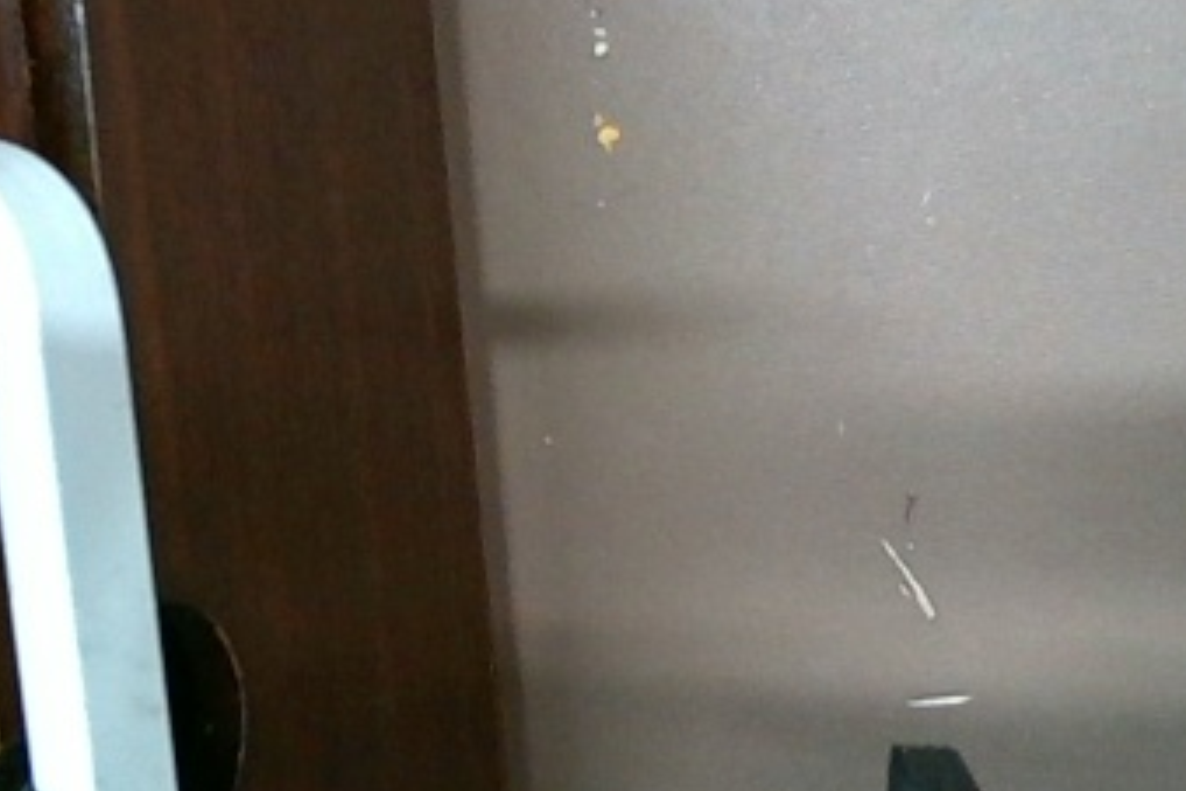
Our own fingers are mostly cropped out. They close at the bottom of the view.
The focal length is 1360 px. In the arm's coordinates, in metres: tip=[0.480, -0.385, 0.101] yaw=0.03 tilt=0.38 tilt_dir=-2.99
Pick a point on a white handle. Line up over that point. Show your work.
White handle: at (12, 222)
Where the gripper would land: (731, 508)
Error right in the image ≈ -0.029 m
Error up in the image ≈ 0.072 m
Image right, in the arm's axes = (cos(yaw), sin(yaw)) = (cos(0.03), sin(0.03)) = (1.000, 0.030)
Image up, in the arm's axes = (-sin(yaw), cos(yaw)) = (-0.030, 1.000)
Move = error right · image right + error up · image up = -0.029 · (1.000, 0.030) + 0.072 · (-0.030, 1.000) = (-0.031, 0.071) m
New position = tip + move = (0.480, -0.385) + (-0.031, 0.071) = (0.449, -0.314) m
Distance to move = √((-0.031)² + 0.071²) = 0.077 m
Lined up already (within 0.02 m)? 0.077 ≥ 0.02, so no
